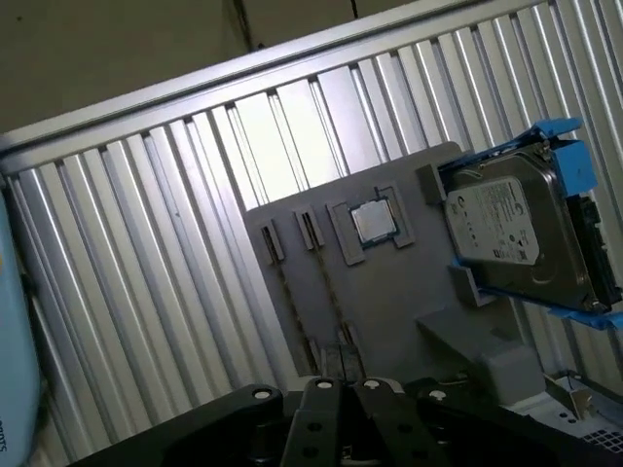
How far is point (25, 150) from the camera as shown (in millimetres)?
340

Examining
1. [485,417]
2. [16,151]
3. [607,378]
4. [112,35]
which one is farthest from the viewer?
[112,35]

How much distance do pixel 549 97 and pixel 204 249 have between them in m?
0.350

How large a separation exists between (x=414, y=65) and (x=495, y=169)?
6.12 inches

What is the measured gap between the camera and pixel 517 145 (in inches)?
8.88

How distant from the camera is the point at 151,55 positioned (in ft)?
2.674

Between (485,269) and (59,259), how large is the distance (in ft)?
1.195

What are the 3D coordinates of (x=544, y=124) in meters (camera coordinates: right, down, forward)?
(0.120, -0.059, 0.197)

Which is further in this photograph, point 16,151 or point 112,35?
point 112,35

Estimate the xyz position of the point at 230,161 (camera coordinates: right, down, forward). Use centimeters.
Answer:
(-7.3, -6.9, 34.5)

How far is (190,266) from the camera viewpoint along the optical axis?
1.135 ft

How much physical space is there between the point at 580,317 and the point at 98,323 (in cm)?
36.9

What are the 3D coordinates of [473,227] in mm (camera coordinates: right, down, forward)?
(126, -8, 299)

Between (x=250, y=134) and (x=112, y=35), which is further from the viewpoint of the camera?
(x=112, y=35)

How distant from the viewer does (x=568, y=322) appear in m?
0.367

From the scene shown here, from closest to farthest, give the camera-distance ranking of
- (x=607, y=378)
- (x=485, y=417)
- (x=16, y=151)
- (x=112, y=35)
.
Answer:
1. (x=485, y=417)
2. (x=16, y=151)
3. (x=607, y=378)
4. (x=112, y=35)

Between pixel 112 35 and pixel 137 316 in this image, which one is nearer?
pixel 137 316

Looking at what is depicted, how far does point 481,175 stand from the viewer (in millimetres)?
265

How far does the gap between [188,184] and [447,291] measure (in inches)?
9.97

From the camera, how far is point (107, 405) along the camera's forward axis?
0.344m

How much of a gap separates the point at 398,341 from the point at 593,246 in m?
0.185

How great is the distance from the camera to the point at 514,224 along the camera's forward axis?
0.248 metres

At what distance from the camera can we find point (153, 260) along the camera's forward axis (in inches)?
13.51
